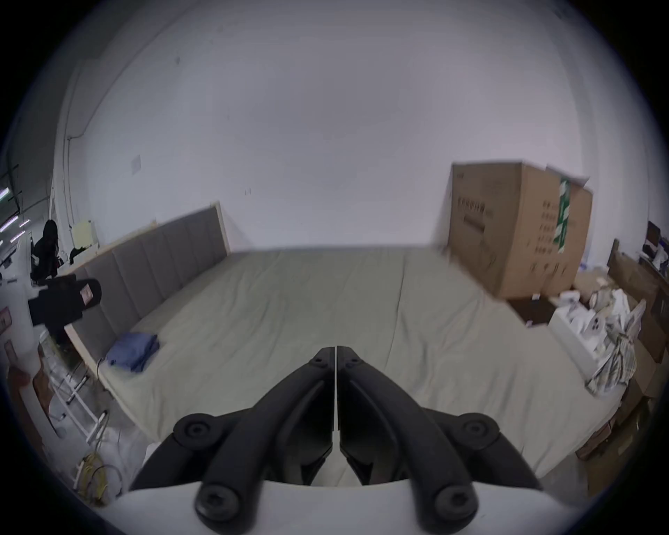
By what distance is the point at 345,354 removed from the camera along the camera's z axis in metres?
0.093

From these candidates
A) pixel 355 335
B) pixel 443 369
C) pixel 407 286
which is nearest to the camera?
pixel 443 369

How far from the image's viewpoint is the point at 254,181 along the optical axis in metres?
1.113

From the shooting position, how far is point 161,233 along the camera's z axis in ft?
2.422

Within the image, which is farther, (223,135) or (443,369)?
(223,135)

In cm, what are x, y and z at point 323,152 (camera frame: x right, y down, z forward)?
(-5.9, -64.9, 99.4)

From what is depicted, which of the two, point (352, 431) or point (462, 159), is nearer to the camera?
point (352, 431)

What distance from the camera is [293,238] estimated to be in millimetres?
1246

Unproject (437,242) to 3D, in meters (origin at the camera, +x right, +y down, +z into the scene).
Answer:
(0.646, -0.158, 1.123)

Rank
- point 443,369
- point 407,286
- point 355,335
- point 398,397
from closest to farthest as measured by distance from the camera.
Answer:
point 398,397, point 443,369, point 355,335, point 407,286

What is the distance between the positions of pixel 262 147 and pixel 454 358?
135.1cm

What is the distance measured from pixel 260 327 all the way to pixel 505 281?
0.862 meters

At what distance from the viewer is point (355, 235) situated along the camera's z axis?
118.4 cm

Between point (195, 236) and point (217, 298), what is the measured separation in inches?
20.43

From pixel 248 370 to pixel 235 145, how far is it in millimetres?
1270

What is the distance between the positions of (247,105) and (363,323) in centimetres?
137.9

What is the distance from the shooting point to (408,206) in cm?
106.2

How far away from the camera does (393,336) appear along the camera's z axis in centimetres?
50.4

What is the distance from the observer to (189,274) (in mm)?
938

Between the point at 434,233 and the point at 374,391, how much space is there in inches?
48.31

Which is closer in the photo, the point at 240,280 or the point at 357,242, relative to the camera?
the point at 240,280

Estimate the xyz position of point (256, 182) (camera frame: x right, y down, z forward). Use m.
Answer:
(-0.488, -0.540, 1.114)

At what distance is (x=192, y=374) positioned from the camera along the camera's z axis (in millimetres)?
393
